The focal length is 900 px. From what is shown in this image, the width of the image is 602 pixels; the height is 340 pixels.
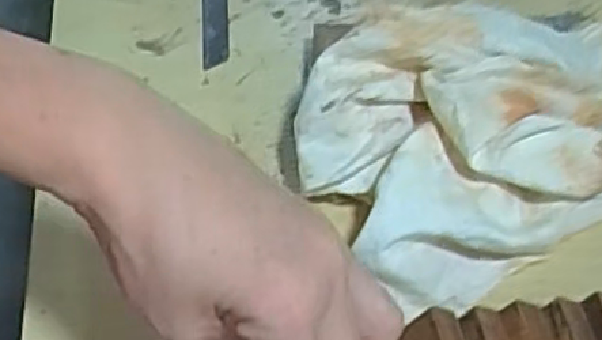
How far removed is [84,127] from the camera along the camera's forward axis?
30.0cm

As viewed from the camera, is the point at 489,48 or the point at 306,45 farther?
the point at 306,45

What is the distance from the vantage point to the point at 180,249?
29.8cm

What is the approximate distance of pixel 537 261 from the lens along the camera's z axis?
495 mm

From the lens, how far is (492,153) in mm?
469

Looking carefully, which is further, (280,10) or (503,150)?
(280,10)

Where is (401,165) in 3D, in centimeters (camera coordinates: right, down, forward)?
(5.3, -0.2, 47.8)

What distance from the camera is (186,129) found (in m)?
0.31

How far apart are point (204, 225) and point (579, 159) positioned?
26.0 cm

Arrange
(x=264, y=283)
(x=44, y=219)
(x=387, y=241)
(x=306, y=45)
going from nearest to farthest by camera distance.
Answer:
1. (x=264, y=283)
2. (x=387, y=241)
3. (x=44, y=219)
4. (x=306, y=45)

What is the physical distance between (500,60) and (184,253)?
26.5 cm

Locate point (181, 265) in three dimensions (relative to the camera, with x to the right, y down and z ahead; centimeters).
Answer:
(-4.0, 3.2, 29.8)

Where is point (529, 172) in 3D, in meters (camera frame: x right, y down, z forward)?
(0.120, 0.001, 0.476)

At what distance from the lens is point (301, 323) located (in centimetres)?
29.3

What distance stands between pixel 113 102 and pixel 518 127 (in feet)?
0.79

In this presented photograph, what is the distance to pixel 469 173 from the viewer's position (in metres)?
0.48

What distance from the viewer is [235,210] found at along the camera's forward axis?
0.30m

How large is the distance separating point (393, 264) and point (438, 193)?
44 millimetres

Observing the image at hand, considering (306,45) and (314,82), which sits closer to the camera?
(314,82)

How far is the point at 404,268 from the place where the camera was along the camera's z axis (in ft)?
1.52

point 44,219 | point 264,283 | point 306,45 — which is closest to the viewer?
point 264,283

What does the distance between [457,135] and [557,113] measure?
0.196ft

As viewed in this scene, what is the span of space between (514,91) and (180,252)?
9.91 inches
